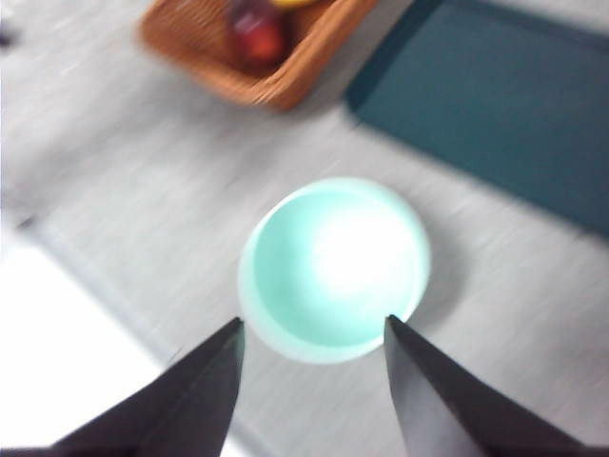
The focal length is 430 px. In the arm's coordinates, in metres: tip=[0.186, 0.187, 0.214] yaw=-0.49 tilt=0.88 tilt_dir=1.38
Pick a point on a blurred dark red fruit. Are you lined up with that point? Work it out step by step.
Blurred dark red fruit: pixel (259, 39)
Where the gripper would land if lowered vertically: (408, 392)
Gap right in the picture ≈ -0.094 m
Gap up in the picture ≈ 0.287 m
Picture right, in the arm's axes = (cos(yaw), sin(yaw)) = (cos(-0.49), sin(-0.49)) = (0.882, -0.471)
Picture up, in the arm's axes = (-sin(yaw), cos(yaw)) = (0.471, 0.882)
Move = gap right × picture right + gap up × picture up = -0.094 × (0.882, -0.471) + 0.287 × (0.471, 0.882) = (0.052, 0.297) m
Target = tip + move = (0.186, 0.187) + (0.052, 0.297) = (0.238, 0.484) m
Length of the move = √(0.052² + 0.297²) = 0.302 m
Lined up (within 0.02 m)? 0.302 ≥ 0.02, so no
